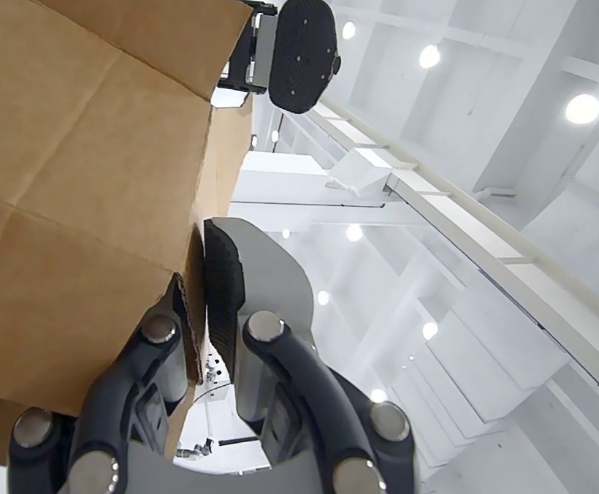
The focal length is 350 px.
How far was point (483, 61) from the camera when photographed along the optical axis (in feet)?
16.699

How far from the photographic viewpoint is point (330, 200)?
18.601 ft

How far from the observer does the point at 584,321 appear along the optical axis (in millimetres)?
3542

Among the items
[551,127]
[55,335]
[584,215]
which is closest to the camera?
[55,335]

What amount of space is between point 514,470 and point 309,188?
16.252ft

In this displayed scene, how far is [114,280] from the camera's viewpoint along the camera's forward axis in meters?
0.083

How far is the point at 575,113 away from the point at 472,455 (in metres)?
4.990

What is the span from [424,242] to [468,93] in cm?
219.7

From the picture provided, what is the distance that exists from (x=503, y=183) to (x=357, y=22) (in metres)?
3.918

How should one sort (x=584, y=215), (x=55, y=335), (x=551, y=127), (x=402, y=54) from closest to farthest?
(x=55, y=335) → (x=584, y=215) → (x=551, y=127) → (x=402, y=54)

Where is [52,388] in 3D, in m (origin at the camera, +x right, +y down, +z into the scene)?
(-0.061, 0.036, 0.077)

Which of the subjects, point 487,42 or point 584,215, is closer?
point 584,215

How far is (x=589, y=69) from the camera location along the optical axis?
435.3 cm

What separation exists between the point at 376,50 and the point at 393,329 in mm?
4820

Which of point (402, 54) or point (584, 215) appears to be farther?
point (402, 54)

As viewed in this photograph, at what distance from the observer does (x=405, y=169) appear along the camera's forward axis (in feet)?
17.194

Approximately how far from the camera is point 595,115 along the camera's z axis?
14.718ft

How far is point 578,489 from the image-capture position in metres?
4.645

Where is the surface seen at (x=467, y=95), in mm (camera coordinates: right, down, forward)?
(2309, -2106, 5303)

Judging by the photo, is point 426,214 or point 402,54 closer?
point 426,214

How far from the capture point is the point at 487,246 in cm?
408.1

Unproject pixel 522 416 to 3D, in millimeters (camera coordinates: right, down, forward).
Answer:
(2937, 2270, 5092)

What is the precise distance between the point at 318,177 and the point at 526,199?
2798 millimetres
